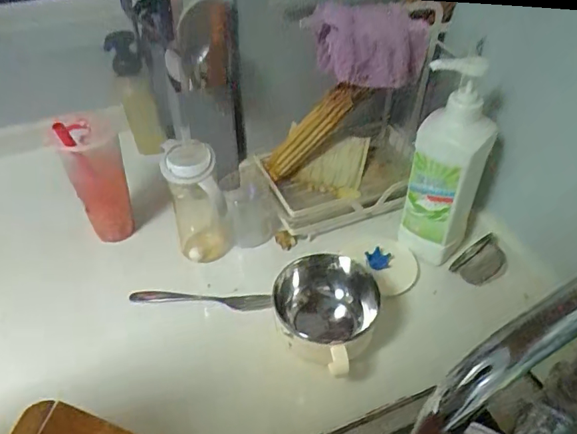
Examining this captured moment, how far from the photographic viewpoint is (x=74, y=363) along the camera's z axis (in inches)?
29.24

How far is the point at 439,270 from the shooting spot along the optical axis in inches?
27.05

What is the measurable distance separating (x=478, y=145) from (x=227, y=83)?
337 millimetres

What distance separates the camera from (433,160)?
0.607 metres

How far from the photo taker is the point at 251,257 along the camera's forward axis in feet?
2.297

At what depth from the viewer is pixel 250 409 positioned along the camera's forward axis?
766 millimetres

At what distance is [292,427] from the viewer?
30.00 inches

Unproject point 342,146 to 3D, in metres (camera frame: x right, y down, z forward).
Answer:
(0.087, -0.115, 0.805)

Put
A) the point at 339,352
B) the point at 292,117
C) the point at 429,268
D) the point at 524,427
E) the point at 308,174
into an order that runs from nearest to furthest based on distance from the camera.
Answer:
1. the point at 524,427
2. the point at 339,352
3. the point at 429,268
4. the point at 308,174
5. the point at 292,117

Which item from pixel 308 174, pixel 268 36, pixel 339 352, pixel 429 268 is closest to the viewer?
pixel 339 352

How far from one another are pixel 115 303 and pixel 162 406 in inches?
8.88

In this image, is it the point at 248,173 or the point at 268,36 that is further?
the point at 248,173

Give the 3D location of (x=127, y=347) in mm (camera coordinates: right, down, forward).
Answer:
(-224, 181, 692)

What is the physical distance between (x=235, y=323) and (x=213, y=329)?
0.134 feet

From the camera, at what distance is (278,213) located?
2.457 feet

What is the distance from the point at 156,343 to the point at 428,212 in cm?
41.1

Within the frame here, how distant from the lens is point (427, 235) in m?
0.681

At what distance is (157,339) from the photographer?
68.3 cm

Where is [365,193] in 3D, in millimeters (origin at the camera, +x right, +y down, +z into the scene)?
(118, -36, 756)

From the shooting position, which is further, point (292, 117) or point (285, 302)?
point (292, 117)

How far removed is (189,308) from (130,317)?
0.081 meters

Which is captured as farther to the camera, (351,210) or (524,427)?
(351,210)

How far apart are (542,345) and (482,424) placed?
33.7cm
